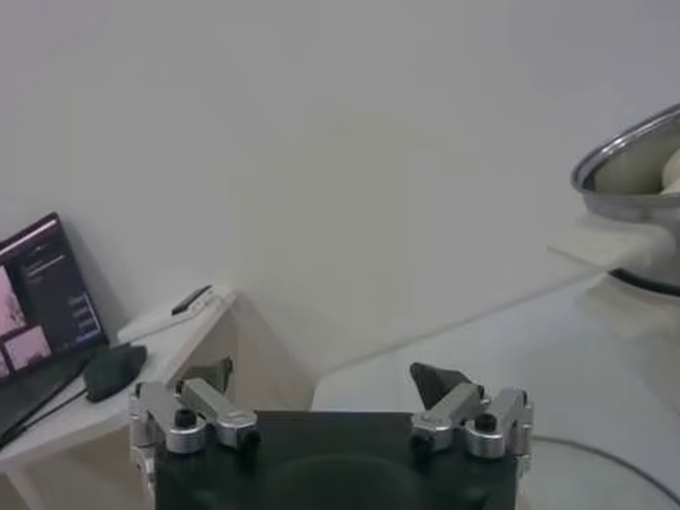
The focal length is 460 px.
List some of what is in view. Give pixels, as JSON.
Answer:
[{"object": "side table", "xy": [123, 388]}]

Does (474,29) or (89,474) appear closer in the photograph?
(474,29)

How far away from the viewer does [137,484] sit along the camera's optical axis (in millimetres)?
885

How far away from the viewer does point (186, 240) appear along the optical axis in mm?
744

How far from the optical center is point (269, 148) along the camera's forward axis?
0.691 m

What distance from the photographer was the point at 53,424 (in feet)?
1.626

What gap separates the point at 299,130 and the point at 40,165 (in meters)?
0.456

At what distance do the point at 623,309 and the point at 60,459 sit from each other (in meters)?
1.026

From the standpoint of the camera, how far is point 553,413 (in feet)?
1.578

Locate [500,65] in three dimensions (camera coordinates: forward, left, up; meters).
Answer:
(0.632, -0.216, 0.255)

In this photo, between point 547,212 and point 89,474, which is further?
point 89,474

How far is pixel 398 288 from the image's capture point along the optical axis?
72.7cm

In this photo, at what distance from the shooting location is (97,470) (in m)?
0.883

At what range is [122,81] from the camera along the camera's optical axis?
0.687 m

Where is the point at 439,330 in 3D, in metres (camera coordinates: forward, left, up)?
(0.735, -0.156, -0.119)

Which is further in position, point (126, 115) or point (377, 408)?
point (126, 115)

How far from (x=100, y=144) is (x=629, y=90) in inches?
30.69

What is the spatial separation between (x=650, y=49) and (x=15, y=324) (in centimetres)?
108.1
